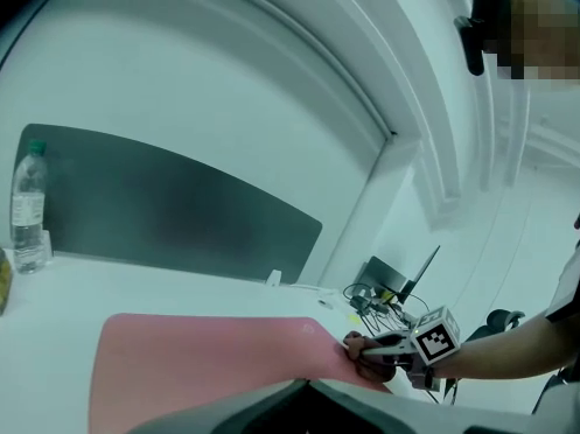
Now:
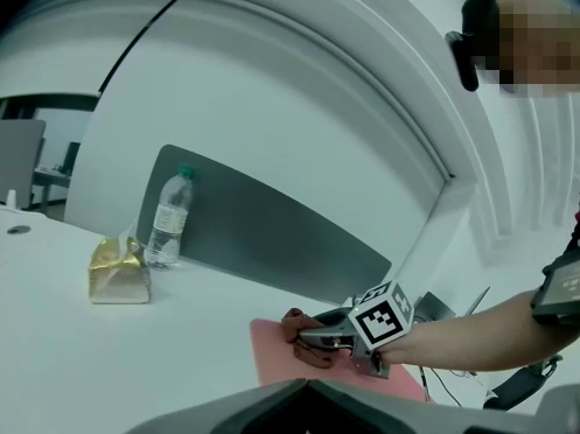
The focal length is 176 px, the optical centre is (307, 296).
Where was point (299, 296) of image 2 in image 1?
[211, 278]
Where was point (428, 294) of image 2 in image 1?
[374, 259]
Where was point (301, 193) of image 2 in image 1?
[208, 153]
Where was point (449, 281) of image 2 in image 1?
[396, 245]
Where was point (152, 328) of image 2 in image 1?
out of view
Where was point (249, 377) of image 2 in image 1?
[81, 400]
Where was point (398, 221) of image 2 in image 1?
[334, 181]
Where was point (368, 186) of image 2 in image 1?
[293, 141]
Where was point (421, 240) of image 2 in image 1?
[363, 203]
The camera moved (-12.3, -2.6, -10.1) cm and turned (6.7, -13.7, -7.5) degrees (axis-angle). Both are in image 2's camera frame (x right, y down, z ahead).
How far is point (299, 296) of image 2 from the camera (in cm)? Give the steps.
In image 1: (211, 278)
Lens distortion: too large to triangulate
Depth ≈ 56.9 cm
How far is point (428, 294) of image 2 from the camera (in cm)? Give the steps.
In image 1: (374, 259)
Lens distortion: too large to triangulate
Depth ≈ 91.1 cm
